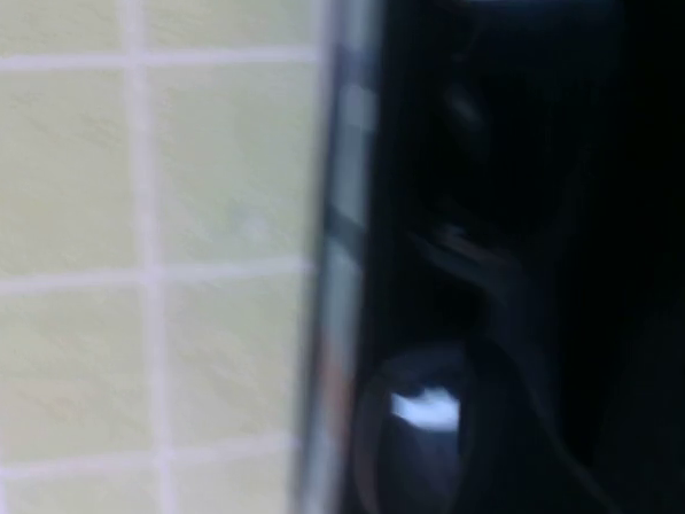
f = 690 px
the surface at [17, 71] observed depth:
14.1 centimeters
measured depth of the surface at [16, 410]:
16.2 centimeters
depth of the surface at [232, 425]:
17.1 centimeters
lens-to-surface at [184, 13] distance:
14.2 centimeters
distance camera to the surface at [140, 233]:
15.4 centimeters
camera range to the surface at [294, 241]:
16.0 centimeters
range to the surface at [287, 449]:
17.5 centimeters
